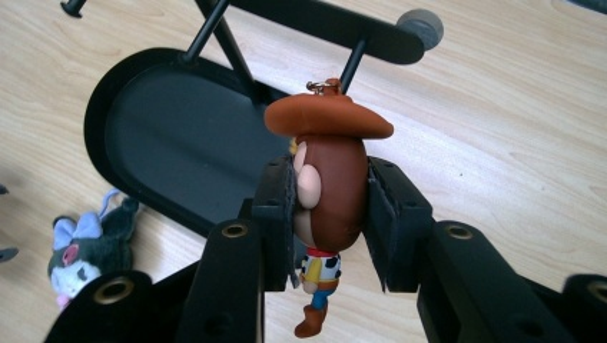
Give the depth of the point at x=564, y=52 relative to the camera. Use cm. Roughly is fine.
The camera is 31 cm from the point at x=564, y=52.
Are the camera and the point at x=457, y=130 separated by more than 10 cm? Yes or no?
yes
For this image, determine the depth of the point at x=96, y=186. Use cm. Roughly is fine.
Roughly 33 cm.
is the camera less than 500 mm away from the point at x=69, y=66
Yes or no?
yes
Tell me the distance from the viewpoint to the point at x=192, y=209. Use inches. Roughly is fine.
Looks like 12 in.
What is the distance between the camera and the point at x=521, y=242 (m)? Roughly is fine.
Around 0.28 m.
